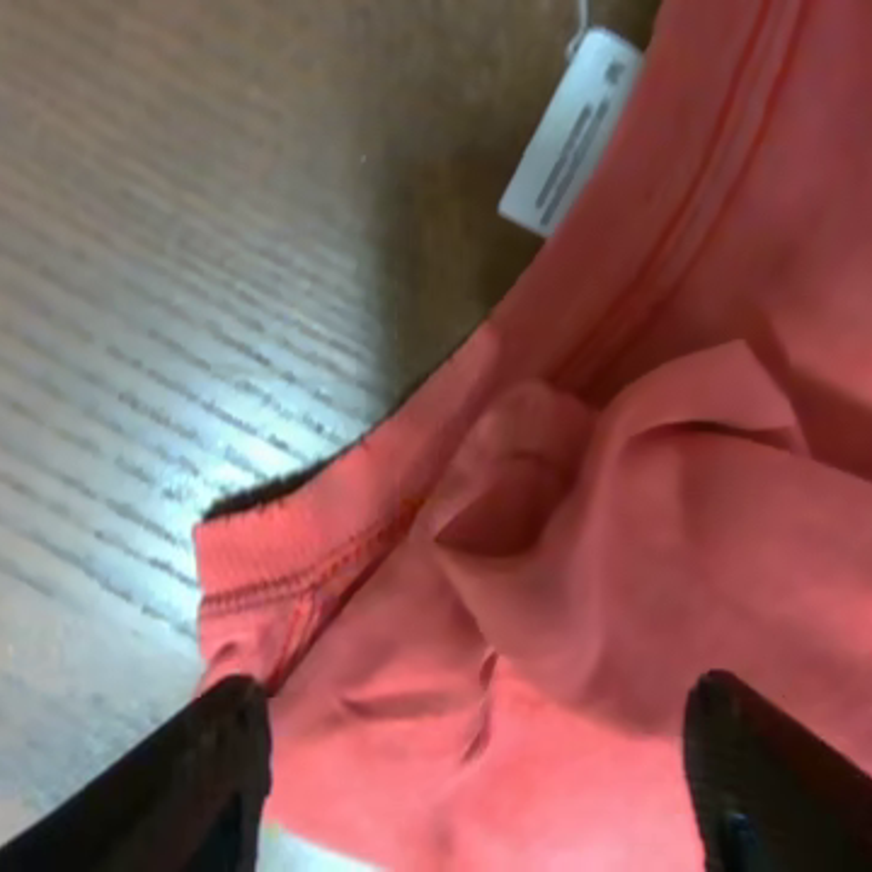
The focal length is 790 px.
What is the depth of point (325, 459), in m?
0.14
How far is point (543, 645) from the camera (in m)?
0.14
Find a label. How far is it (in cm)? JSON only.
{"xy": [568, 134], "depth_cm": 12.9}
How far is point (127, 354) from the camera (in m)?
0.14
